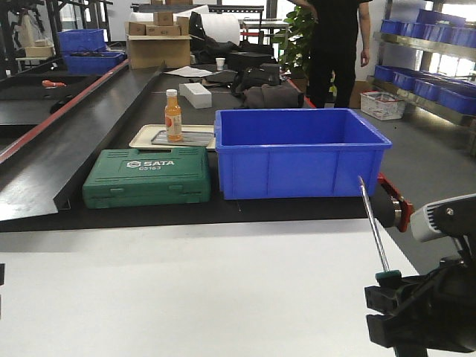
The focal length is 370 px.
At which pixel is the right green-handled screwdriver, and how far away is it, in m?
(384, 276), 0.369 m
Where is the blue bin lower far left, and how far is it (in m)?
(85, 64), 3.249 m
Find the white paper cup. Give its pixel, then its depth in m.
(220, 61), 2.806 m
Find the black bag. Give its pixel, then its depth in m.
(267, 74), 2.217 m
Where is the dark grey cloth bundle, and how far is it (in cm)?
(268, 95), 170.6 cm
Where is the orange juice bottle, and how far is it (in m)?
(173, 117), 1.410 m
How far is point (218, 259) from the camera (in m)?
0.891
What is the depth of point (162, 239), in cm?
96.6
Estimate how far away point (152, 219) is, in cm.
101.2
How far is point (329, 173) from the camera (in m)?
1.015
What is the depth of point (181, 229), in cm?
100.4
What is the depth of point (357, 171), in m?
1.026
